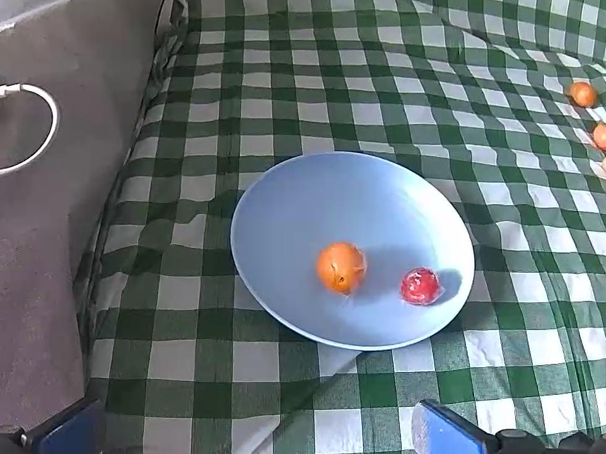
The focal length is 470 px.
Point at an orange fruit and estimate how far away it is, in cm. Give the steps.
Position in the image: (340, 265)
Edges: (321, 250), (360, 282)
Size in pixels = √((360 − 321)² + (282 − 250)²) = 50 px
Actual size ≈ 3.6 cm
Depth = focal length × actual size / size in pixels = 470 × 3.6 / 50 = 33.8 cm
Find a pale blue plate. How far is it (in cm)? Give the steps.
Position in the image: (315, 199)
Edges: (231, 227), (473, 273)
Size in pixels = √((473 − 231)² + (273 − 227)²) = 246 px
Actual size ≈ 19.7 cm
Depth = focal length × actual size / size in pixels = 470 × 19.7 / 246 = 37.6 cm
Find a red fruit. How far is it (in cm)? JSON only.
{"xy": [420, 285], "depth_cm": 33.8}
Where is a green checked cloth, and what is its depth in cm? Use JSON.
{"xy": [410, 17], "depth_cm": 54.9}
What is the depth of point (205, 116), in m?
0.475
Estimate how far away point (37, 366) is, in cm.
25.0
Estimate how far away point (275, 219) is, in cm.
38.6
